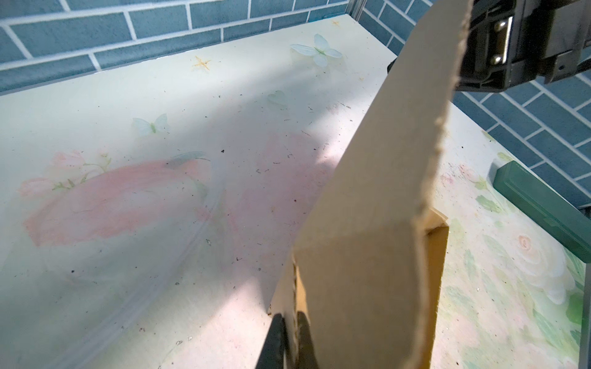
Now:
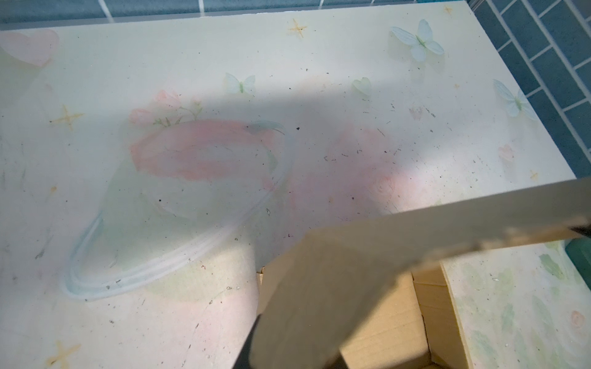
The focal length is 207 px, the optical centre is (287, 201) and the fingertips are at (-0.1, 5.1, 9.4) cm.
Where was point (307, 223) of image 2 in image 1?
[255, 240]
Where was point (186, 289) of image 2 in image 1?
[123, 365]
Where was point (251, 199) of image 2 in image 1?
[186, 235]
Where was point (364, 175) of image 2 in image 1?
[300, 176]
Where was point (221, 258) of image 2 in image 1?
[162, 311]
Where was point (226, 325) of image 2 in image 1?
out of view
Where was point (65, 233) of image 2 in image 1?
out of view
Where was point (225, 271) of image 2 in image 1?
[170, 324]
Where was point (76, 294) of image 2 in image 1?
out of view
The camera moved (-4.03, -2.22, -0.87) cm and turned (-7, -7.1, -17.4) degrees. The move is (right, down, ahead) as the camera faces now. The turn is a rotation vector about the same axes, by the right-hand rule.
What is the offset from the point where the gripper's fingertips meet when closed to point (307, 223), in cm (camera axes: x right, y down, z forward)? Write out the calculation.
In image 1: (255, 240)
Lens distortion: small
Corrected for the turn = (255, 240) rotated by (7, 7.1, 17.4) degrees = (275, 207)
Parallax in x = 275 - 307 = -32 px
Pixels from centre = 275 - 287 = -12 px
Depth = (focal length * move right - pixels from centre * move ahead) / parallax = (207 * (-4.03) - (-12) * (-0.87)) / (-32) = (-834.21 - 10.44) / (-32) = -844.65 / (-32) = 26.4 cm
Right of the camera = (x - centre x) * depth / focal length = (307 - 287) * 26.4 / 207 = 2.6 cm
Down from the camera = (y - centre y) * depth / focal length = (223 - 201) * 26.4 / 207 = 2.8 cm
From the fingertips = (right, down, depth) - fingertips = (2.6, 2.8, 26.4) - (-0.1, 5.1, 9.4) = (2.7, -2.3, 17.0) cm
Between the fingers? no
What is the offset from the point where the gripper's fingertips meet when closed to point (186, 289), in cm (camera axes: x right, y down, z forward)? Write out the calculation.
In image 1: (123, 365)
Lens distortion: small
Corrected for the turn = (123, 365) rotated by (7, 7.1, 17.4) degrees = (139, 273)
Parallax in x = 139 - 186 = -47 px
Pixels from centre = 139 - 287 = -148 px
Depth = (focal length * move right - pixels from centre * move ahead) / parallax = (207 * (-4.03) - (-148) * (-0.87)) / (-47) = (-834.21 - 128.76) / (-47) = -962.97 / (-47) = 20.5 cm
Right of the camera: about -10.0 cm
Down from the camera: about 8.1 cm
From the fingertips = (right, down, depth) - fingertips = (-10.0, 8.1, 20.5) - (-0.1, 5.1, 9.4) = (-9.9, 3.0, 11.1) cm
Between the fingers? no
